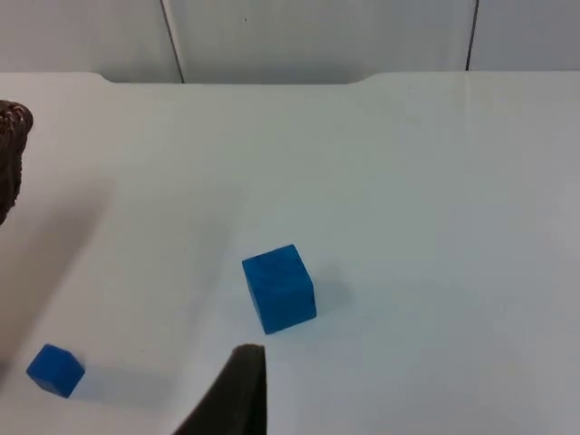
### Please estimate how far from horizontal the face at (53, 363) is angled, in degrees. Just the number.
4

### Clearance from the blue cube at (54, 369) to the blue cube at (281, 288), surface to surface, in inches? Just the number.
6.0

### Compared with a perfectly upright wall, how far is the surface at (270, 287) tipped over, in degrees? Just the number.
88

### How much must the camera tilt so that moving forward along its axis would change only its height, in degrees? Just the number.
45

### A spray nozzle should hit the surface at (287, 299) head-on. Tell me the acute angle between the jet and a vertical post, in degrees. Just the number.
90

